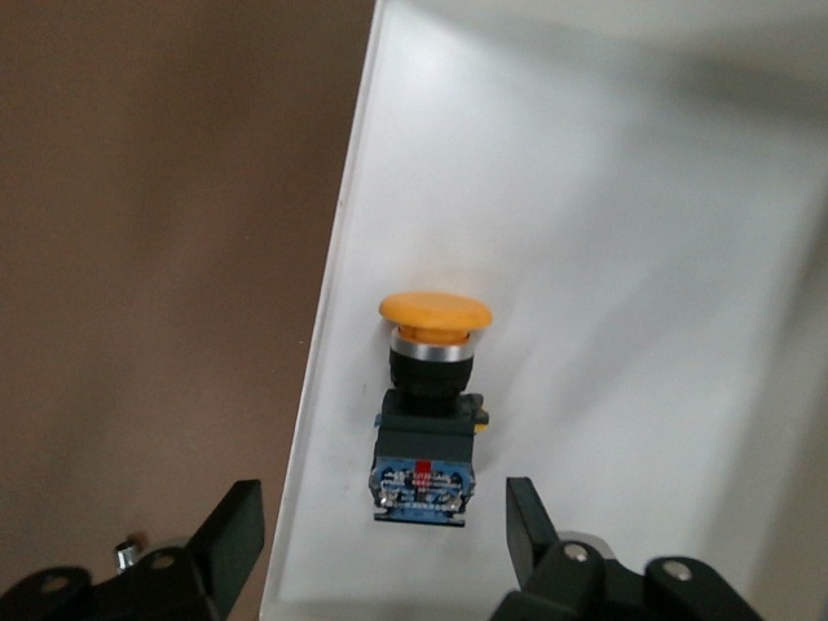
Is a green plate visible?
no
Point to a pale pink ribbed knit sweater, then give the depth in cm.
I don't see any pale pink ribbed knit sweater in this image.
